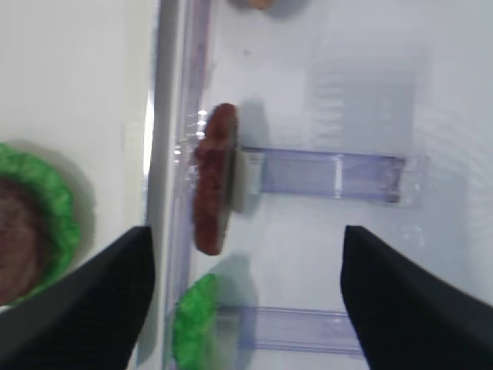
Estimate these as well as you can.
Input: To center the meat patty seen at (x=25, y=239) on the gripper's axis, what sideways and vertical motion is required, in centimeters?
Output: 14.6 cm to the left; 6.4 cm down
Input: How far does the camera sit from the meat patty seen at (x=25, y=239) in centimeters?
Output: 25.0 cm
